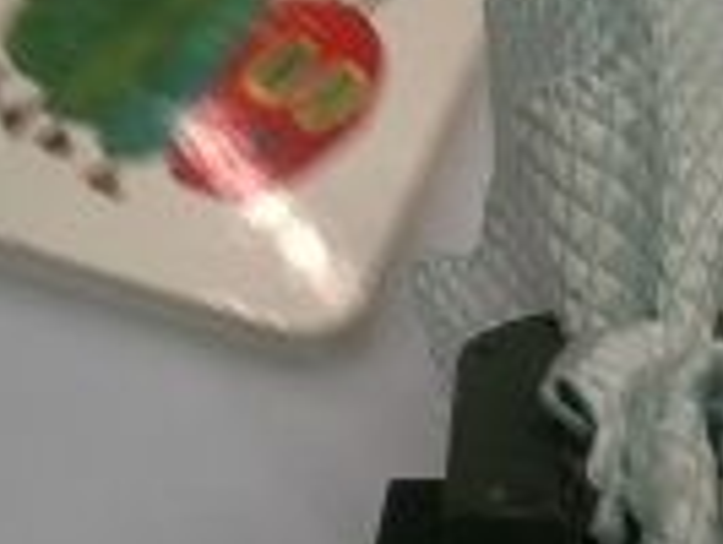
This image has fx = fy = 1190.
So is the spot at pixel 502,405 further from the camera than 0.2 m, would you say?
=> no
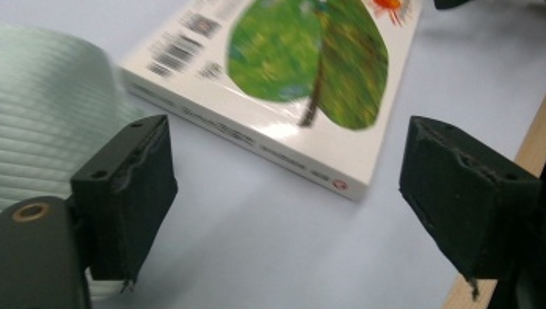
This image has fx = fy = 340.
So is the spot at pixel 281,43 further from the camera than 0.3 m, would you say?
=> no
